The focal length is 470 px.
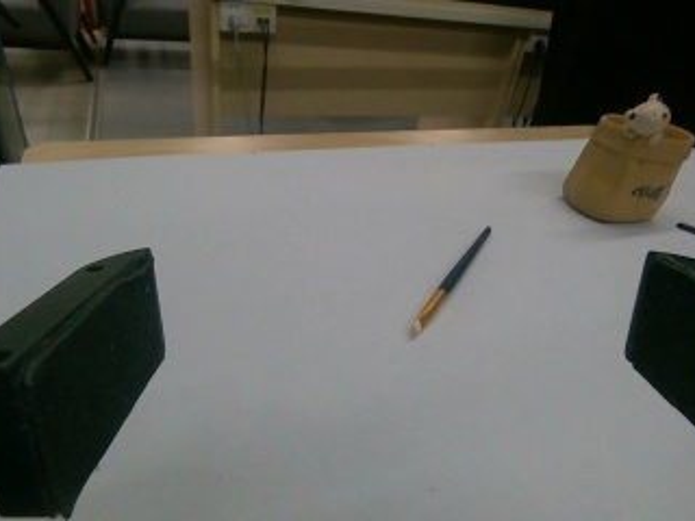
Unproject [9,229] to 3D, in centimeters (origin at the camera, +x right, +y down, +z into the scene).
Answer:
(-21.4, -2.0, 29.5)

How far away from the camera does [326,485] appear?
0.181 m

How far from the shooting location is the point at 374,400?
0.718 feet

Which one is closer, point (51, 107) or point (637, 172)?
point (637, 172)

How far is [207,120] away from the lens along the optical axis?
5.737 ft

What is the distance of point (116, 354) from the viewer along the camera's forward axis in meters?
0.076

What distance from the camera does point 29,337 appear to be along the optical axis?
61 mm

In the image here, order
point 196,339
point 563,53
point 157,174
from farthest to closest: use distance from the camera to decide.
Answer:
point 563,53, point 157,174, point 196,339

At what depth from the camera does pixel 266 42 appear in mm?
1514

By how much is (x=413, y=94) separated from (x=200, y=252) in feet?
5.494

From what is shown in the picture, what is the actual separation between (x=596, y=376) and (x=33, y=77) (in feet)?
11.689

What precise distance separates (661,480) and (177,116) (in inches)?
106.81

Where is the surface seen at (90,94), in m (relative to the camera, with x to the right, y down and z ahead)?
(-1.492, -0.964, 2.706)

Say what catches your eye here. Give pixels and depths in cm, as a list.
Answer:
- tan pot (630, 168): 38.3 cm

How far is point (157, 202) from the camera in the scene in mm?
343

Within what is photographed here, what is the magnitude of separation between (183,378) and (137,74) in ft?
11.407

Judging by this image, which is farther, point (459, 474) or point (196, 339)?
point (196, 339)

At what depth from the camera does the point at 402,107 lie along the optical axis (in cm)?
183.1
